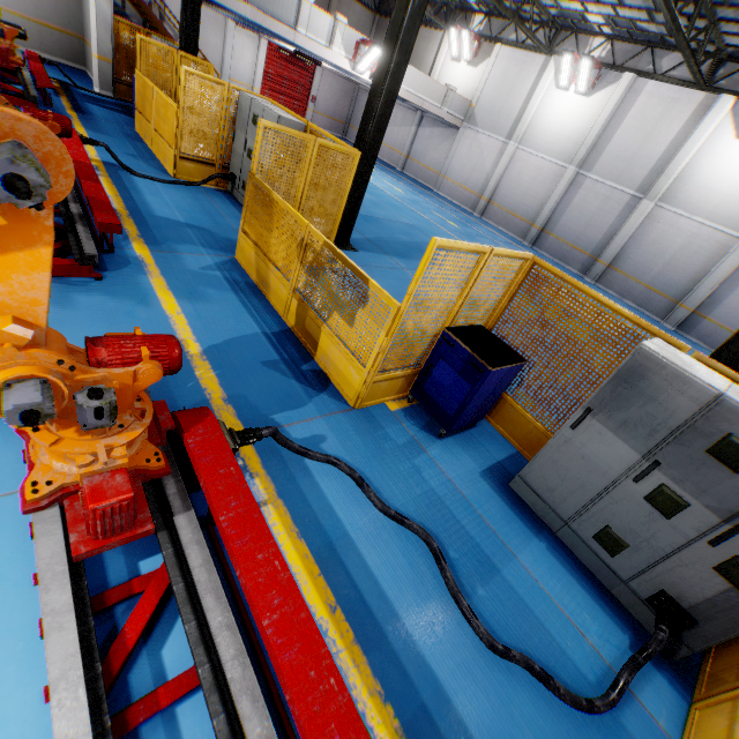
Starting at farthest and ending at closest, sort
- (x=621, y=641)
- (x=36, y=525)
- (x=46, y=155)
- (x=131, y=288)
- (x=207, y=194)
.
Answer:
(x=207, y=194)
(x=131, y=288)
(x=621, y=641)
(x=36, y=525)
(x=46, y=155)

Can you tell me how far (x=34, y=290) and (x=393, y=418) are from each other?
3.65 meters

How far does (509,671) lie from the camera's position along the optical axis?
2.88 meters

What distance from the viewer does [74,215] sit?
5137 mm

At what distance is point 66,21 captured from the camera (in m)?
13.9

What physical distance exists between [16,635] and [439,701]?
2.65m

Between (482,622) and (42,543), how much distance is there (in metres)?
3.21

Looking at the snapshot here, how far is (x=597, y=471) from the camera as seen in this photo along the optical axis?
12.3 feet

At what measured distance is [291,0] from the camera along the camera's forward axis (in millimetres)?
14445

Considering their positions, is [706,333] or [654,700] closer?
[654,700]

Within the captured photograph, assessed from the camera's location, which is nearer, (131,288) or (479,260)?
(479,260)

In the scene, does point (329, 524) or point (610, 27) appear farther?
point (610, 27)

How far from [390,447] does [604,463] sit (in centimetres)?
220

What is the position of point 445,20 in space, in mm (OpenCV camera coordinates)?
(4596, -21225, 22453)

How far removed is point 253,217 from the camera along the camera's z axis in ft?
19.9

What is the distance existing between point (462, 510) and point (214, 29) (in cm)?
3072

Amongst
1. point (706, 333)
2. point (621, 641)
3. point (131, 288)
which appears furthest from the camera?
point (706, 333)

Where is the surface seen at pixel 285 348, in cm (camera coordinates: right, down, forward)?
(-116, -30, 514)

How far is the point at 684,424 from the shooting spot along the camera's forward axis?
3213 millimetres

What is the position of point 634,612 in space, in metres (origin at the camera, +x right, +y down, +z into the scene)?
(2.65, 2.43, 3.69)

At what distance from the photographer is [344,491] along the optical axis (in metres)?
3.64

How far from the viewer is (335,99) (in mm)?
29047

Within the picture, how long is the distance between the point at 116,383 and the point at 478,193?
24.4 metres
